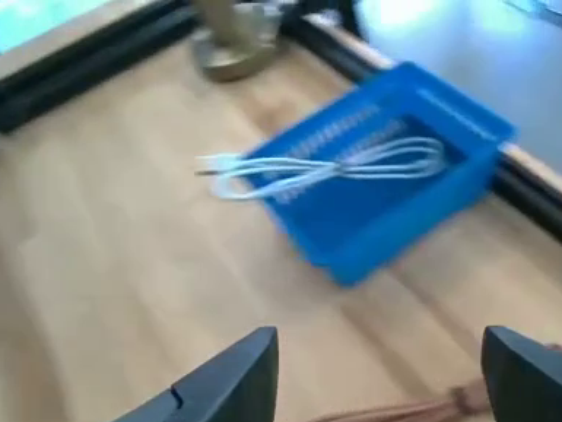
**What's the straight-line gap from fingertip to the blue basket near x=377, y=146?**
Around 282 mm.

